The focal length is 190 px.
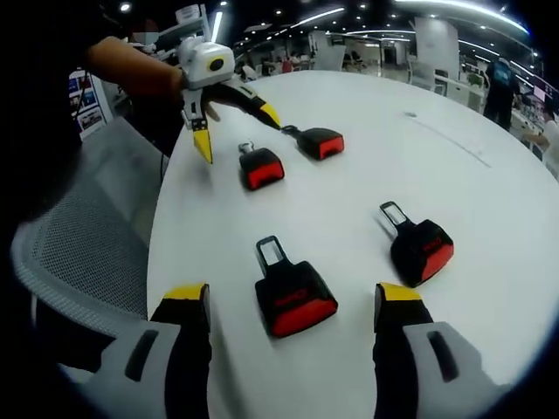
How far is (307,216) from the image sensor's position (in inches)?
7.93

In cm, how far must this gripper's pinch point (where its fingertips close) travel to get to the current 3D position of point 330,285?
3.8

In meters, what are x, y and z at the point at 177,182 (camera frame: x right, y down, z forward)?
(-0.209, -0.051, 0.316)

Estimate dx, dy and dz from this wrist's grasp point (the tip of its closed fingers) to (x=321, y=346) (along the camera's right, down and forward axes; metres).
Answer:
(0.023, 0.041, -0.018)

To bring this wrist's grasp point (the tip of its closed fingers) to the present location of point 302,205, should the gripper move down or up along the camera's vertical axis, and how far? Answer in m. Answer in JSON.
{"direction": "up", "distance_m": 0.065}

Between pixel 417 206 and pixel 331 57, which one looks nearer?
pixel 417 206

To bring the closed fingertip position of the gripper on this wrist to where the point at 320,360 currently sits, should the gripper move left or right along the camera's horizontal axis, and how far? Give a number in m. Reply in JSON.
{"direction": "right", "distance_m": 0.021}

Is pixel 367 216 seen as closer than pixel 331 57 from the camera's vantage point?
Yes

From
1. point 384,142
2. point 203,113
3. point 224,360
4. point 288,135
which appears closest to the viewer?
point 224,360

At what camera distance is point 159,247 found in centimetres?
20.4

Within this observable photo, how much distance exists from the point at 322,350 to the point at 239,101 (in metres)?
0.32

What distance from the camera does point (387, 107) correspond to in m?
0.44

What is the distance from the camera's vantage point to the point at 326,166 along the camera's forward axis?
26.2cm

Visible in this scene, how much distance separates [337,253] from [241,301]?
9.7 centimetres

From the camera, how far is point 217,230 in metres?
0.21

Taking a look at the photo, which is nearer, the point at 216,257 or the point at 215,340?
the point at 215,340

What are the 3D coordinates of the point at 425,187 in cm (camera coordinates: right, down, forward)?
(19.1, -2.8, 19.7)

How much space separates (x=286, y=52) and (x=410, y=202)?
576.3cm

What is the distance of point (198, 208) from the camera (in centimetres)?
24.5

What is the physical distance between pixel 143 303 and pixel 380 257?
0.27 metres

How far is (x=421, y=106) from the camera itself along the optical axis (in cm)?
45.7

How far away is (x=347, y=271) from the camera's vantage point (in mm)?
148

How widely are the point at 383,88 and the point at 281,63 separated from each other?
15.244 feet

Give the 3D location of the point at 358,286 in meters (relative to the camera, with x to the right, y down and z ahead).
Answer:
(0.061, 0.065, 0.136)

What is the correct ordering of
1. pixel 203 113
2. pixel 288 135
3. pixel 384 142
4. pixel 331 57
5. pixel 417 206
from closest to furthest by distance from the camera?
pixel 417 206 < pixel 203 113 < pixel 384 142 < pixel 288 135 < pixel 331 57

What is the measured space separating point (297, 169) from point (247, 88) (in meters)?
0.15

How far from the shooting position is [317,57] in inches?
52.83
